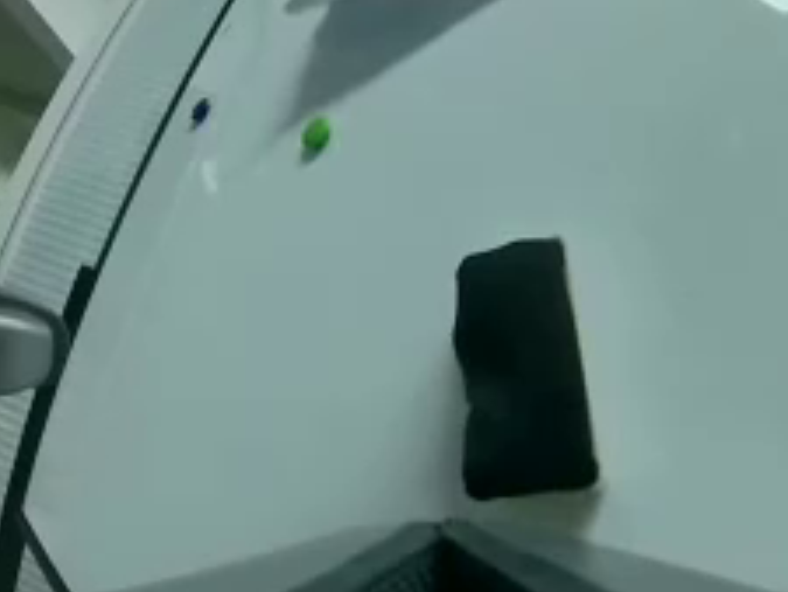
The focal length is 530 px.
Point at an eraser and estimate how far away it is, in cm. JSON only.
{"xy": [527, 366], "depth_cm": 20.9}
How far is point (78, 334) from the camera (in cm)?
56.5
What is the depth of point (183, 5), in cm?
110.6
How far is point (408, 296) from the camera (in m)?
0.306
